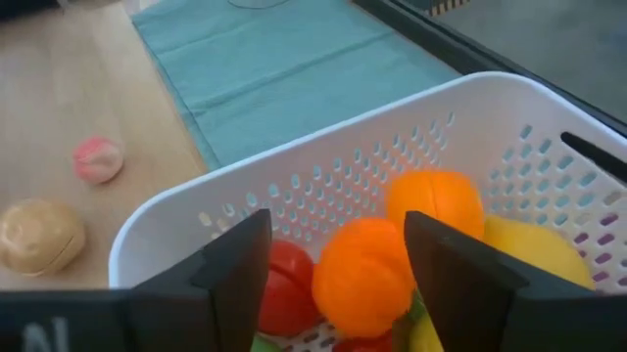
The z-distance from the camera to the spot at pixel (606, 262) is 14.4 cm.
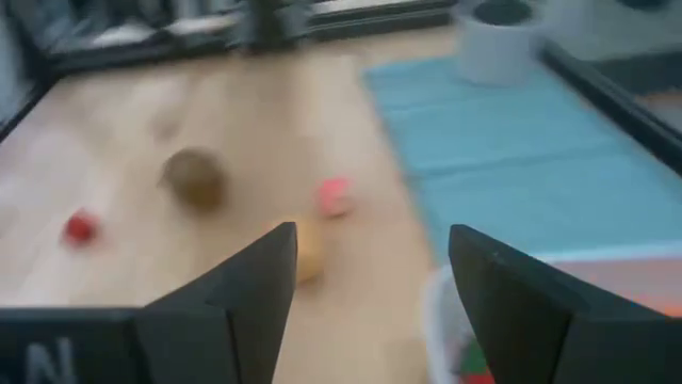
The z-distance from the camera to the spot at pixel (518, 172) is 32.5 cm.
